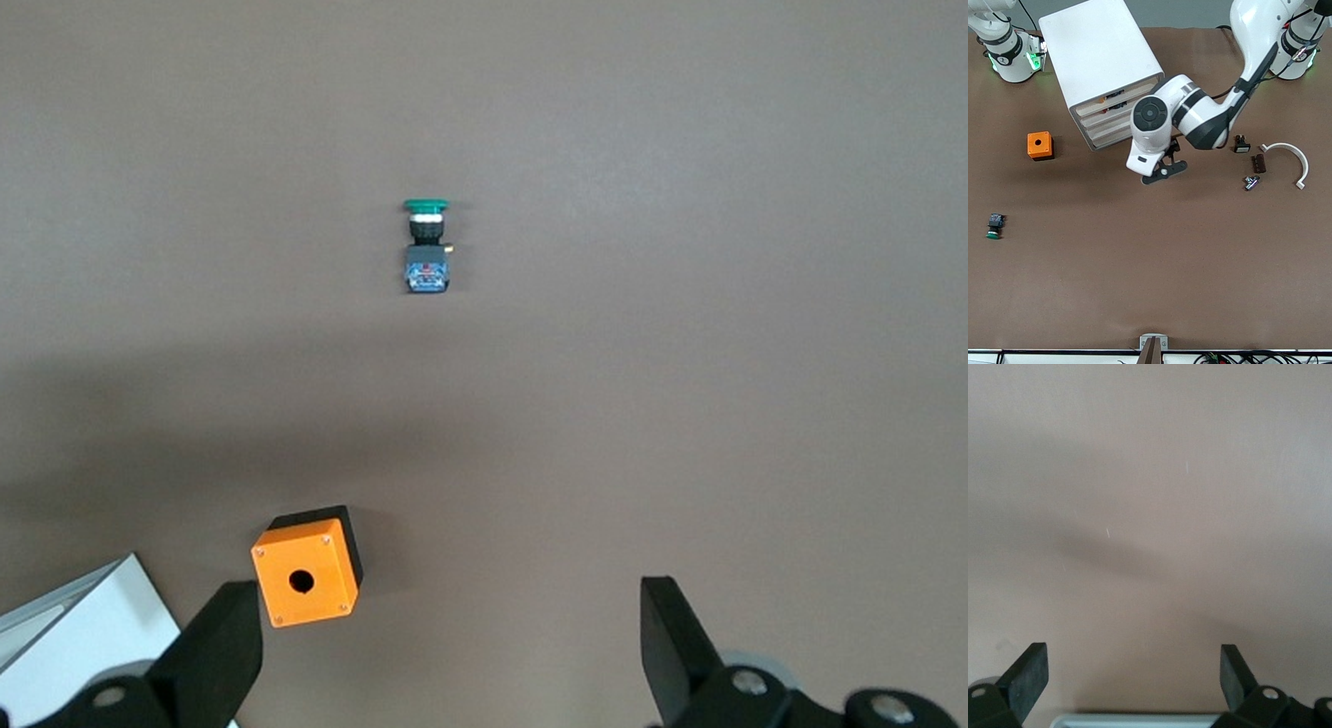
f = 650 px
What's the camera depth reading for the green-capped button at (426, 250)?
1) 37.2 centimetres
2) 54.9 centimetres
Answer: 2
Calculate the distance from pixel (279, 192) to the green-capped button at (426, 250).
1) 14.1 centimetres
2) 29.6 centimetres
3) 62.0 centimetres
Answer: 1
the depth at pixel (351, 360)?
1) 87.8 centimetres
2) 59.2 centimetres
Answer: 2
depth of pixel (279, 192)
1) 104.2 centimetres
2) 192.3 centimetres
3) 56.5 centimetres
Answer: 3
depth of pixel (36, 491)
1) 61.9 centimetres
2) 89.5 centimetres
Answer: 1
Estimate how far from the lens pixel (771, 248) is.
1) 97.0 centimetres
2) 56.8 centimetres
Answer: 2
